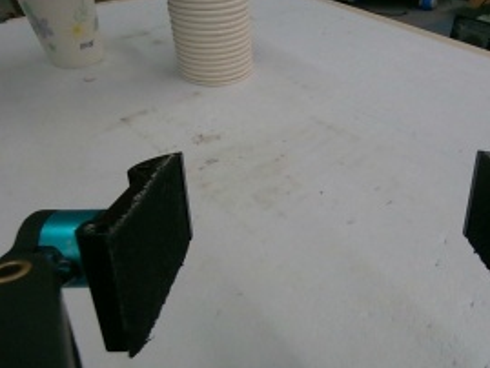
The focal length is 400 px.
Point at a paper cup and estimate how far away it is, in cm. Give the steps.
Pixel: (57, 2)
Edge pixels: (31, 26), (95, 14)
Span in pixels = sqrt((95 - 31)^2 + (26 - 14)^2) = 65 px
True span ≈ 5.9 cm
Distance = focal length * true span / span in pixels = 400 * 5.9 / 65 = 36.3 cm
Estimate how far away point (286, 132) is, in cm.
31.2
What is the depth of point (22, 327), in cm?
5.6
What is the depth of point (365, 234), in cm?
23.0
